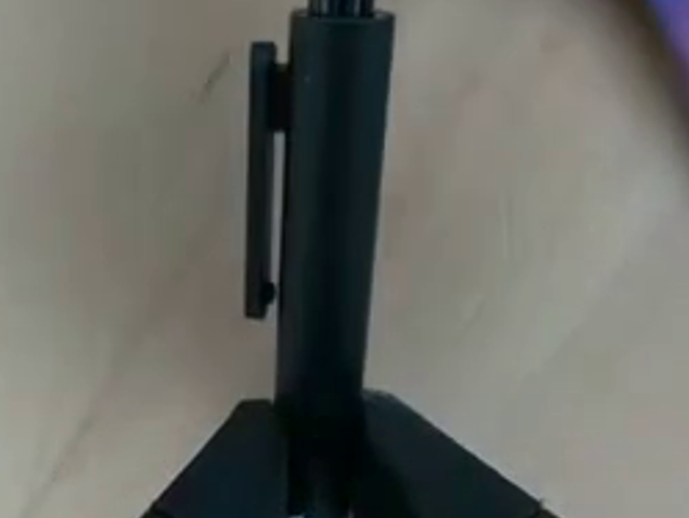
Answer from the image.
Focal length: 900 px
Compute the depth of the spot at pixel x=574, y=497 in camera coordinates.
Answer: About 5.2 inches.
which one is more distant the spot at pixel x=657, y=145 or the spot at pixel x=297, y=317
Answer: That would be the spot at pixel x=657, y=145.
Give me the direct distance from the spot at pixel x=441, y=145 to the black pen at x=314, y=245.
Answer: I'd say 1.2 inches.
